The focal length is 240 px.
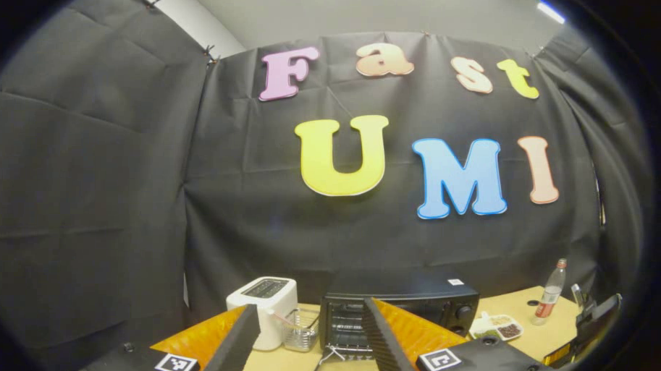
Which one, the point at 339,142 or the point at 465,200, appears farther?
the point at 339,142

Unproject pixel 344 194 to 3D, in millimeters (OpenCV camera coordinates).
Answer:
(47, 33, 784)

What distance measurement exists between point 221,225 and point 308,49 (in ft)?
3.61

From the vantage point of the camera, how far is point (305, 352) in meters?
0.44

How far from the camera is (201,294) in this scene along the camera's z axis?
2.668 ft

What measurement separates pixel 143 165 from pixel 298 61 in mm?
920

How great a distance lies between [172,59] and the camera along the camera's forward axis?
0.88 meters

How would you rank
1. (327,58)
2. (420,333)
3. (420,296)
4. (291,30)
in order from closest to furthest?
(420,333), (420,296), (327,58), (291,30)

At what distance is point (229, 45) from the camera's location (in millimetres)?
2114

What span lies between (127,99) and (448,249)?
1.40 m

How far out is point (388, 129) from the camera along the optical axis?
2.737ft

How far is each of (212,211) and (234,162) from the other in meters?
0.25

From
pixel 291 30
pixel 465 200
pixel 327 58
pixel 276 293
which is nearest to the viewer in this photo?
pixel 276 293

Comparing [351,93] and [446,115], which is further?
[351,93]

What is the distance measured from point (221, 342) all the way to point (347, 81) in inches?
42.03

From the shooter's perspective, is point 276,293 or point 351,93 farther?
point 351,93

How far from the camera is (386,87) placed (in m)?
0.89

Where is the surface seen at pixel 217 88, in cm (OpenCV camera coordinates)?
(-59.6, -62.1, 106.1)

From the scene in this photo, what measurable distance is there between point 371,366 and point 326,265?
0.44 m

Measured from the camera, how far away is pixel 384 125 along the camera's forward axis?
2.730 ft

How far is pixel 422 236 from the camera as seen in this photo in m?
0.72

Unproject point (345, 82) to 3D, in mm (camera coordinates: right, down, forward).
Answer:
(79, -524, 940)

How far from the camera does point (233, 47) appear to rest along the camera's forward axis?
2.20m
